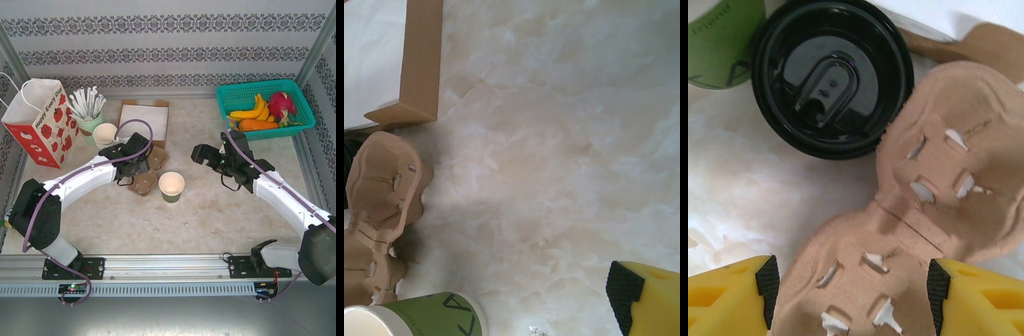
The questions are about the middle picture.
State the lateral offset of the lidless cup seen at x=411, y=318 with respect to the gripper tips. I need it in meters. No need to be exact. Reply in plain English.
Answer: Probably 0.04 meters left.
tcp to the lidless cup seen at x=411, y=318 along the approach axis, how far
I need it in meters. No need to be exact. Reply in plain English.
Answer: 0.05 meters.
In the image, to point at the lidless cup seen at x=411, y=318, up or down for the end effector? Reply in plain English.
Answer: Shift down.
